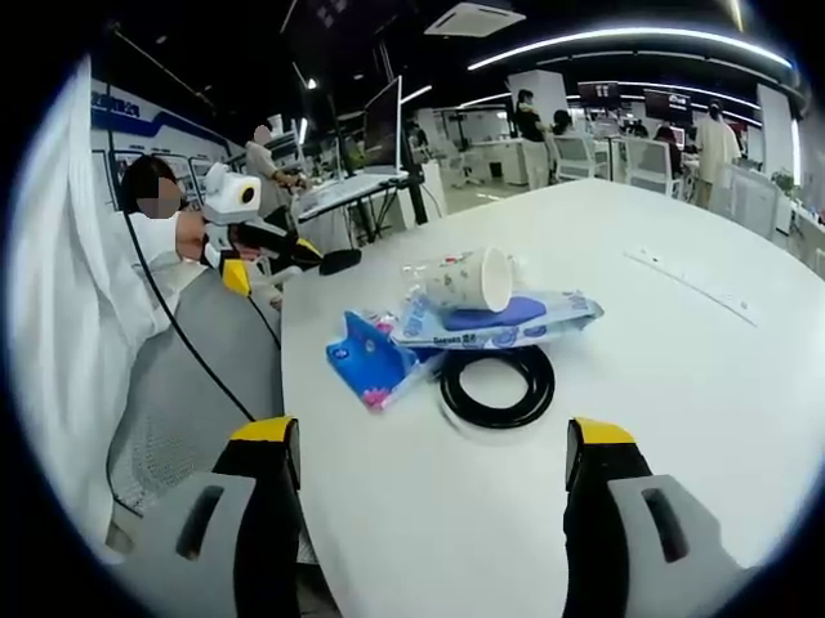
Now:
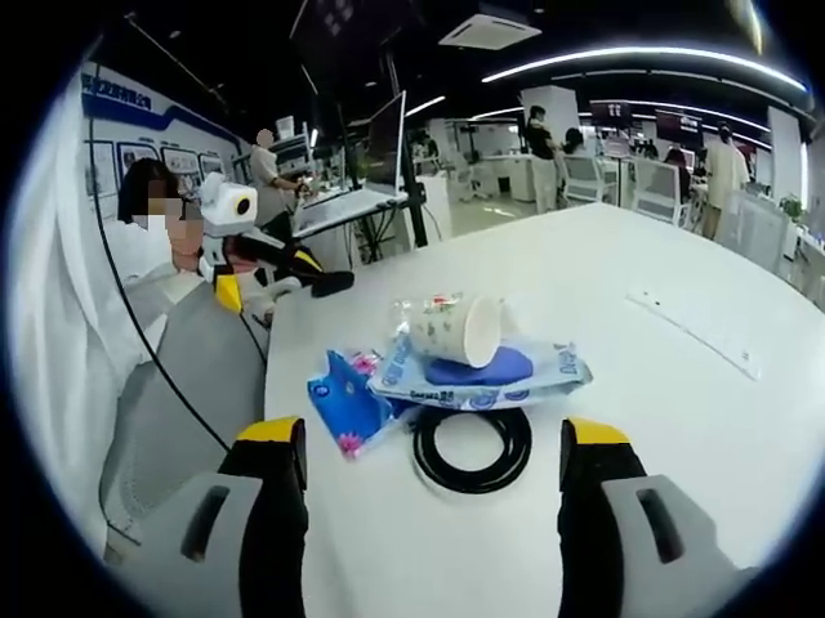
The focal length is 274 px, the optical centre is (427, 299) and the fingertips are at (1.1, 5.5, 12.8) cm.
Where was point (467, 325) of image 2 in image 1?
[483, 270]
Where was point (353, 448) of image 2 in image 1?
[380, 400]
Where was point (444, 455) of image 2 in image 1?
[472, 395]
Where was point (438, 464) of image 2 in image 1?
[467, 403]
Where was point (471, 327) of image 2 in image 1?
[486, 272]
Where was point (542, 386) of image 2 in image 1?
[557, 321]
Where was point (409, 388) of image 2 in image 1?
[431, 335]
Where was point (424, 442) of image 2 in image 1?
[451, 386]
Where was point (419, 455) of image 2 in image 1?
[447, 397]
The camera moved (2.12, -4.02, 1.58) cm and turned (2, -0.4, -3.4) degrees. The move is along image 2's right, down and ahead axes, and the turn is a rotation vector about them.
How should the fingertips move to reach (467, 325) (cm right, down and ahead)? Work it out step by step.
Match in image 1: (483, 270)
Lens distortion: small
Without the rotation = (483, 270) rotated by (-2, 0.4, 3.4) degrees = (486, 283)
Shift in y = 283 - 325 = -42 px
Pixels from centre = 283 - 299 = -16 px
Depth = (focal length · move down - pixels from centre · move ahead) / shift = (274 · (-4.02) - (-16) · 1.58) / (-42) = (-1101.48 - (-25.28)) / (-42) = -1076.2 / (-42) = 25.6 cm
Right of the camera = (x - centre x) · depth / focal length = (467 - 427) · 25.6 / 274 = 3.7 cm
Down from the camera = (y - centre y) · depth / focal length = (325 - 299) · 25.6 / 274 = 2.4 cm
From the fingertips = (right, down, depth) - fingertips = (3.7, 2.4, 25.6) - (1.1, 5.5, 12.8) = (2.6, -3.1, 12.8) cm
Between the fingers? no
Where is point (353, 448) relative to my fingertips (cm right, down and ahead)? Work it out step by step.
Match in image 1: (380, 400)
Lens distortion: too large to triangulate
Depth by eye ≈ 22.9 cm
Right of the camera ≈ -7.1 cm
Down from the camera ≈ 14.4 cm
From the fingertips = (right, down, depth) - fingertips = (-7.1, 14.4, 22.9) - (1.1, 5.5, 12.8) = (-8.2, 8.9, 10.1) cm
Between the fingers? no
